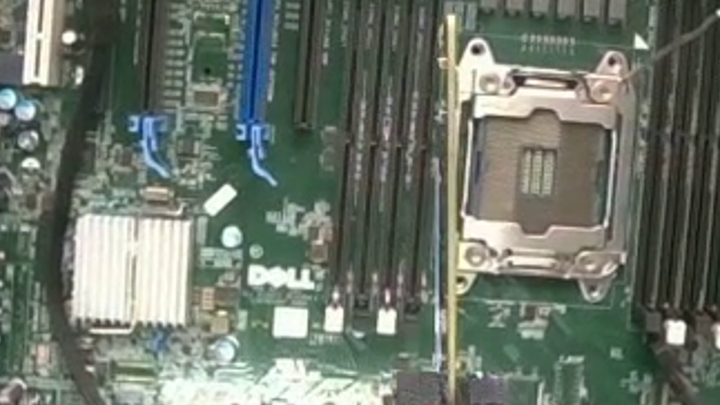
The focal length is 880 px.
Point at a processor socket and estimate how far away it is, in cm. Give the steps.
Position in the image: (545, 132)
Edge pixels: (537, 273), (548, 69)
Span in pixels = √((548 − 537)² + (273 − 69)²) = 204 px
True span ≈ 8.3 cm
Distance = focal length × true span ÷ span in pixels = 880 × 8.3 ÷ 204 = 35.8 cm
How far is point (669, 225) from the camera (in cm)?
35.9
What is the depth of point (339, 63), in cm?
35.2
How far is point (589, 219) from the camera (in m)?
0.358
